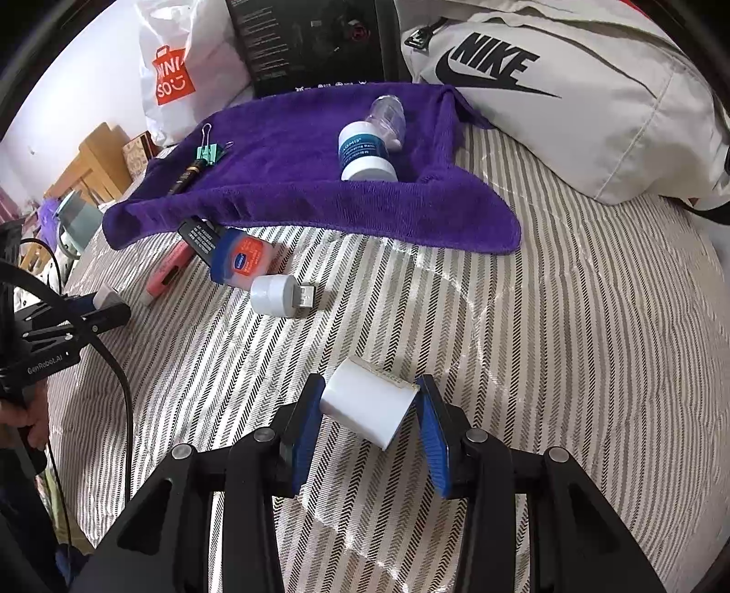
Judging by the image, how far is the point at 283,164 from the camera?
22.6cm

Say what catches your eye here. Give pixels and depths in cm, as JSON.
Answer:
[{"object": "blue tin", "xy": [243, 262], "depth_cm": 15.1}, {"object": "herringbone-striped bedspread", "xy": [570, 341], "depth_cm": 12.5}, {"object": "white cylindrical roll", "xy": [367, 403], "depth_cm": 9.8}]

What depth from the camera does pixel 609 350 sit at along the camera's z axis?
118 mm

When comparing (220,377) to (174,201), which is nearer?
(220,377)

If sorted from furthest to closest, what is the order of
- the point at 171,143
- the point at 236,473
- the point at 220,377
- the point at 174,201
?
the point at 171,143 > the point at 174,201 > the point at 220,377 > the point at 236,473

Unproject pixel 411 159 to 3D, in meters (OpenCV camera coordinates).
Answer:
(0.033, -0.121, 0.201)

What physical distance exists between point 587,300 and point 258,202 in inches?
8.68

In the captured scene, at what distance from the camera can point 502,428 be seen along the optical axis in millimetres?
111

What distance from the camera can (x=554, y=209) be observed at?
0.561 feet

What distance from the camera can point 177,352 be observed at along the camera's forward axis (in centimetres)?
15.3

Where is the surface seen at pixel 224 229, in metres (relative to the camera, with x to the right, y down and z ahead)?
(-0.118, -0.065, 0.198)

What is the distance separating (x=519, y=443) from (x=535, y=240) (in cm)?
12.6

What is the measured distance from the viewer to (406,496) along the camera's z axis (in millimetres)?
102

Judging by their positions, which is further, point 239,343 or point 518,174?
point 518,174

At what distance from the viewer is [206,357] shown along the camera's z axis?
5.83 inches

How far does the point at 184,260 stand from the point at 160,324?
0.055 meters

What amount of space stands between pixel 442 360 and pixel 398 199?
8.6 centimetres

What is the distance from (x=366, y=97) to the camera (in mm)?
249
